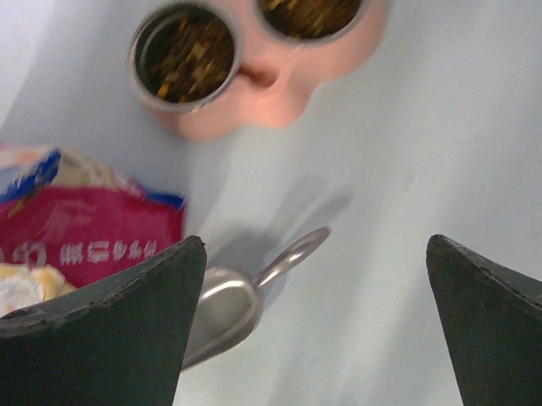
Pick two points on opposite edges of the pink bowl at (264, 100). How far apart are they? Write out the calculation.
Actual size ~ 26.3 cm
Edge pixels: (129, 63), (362, 63)
Size in the image = 362 - 129 = 233 px
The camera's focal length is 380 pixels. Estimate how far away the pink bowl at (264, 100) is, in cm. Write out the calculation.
Distance from the camera = focal length * actual size / size in the image = 380 * 26.3 / 233 = 42.9 cm
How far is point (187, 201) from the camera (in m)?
0.44
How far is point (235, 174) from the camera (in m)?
0.44
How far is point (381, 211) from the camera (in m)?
0.41
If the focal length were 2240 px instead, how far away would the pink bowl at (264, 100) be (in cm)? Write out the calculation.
Distance from the camera = focal length * actual size / size in the image = 2240 * 26.3 / 233 = 252.8 cm
